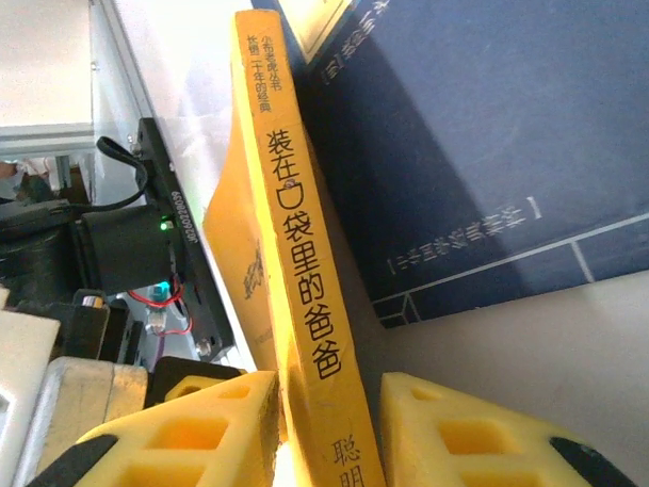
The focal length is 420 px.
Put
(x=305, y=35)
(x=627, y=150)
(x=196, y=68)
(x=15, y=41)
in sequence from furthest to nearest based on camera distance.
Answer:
(x=15, y=41) → (x=196, y=68) → (x=305, y=35) → (x=627, y=150)

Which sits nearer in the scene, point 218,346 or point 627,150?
point 627,150

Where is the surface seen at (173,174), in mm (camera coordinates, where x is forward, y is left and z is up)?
(321, 117, 54)

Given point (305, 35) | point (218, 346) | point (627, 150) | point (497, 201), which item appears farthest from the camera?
point (218, 346)

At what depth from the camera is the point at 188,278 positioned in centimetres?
32.0

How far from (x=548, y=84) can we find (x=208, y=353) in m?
0.30

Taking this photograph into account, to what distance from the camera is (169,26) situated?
260mm

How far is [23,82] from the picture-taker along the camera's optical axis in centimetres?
50.1

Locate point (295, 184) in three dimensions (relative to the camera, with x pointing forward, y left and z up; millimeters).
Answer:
(97, 7, 14)

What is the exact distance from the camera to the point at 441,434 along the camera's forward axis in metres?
0.07

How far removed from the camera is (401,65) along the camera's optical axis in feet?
0.34

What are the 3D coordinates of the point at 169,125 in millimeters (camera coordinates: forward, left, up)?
(303, 113, 87)

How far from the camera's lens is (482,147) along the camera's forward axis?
0.09 m

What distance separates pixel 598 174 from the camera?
0.07 m

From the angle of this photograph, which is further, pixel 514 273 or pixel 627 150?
pixel 514 273

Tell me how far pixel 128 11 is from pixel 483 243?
361 mm

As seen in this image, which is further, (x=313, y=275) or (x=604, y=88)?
(x=313, y=275)

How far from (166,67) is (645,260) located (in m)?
0.29

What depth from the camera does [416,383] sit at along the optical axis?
83 mm

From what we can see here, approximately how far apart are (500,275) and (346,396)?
0.04 meters

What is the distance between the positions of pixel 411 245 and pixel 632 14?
66mm

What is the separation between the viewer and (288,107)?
0.336 feet
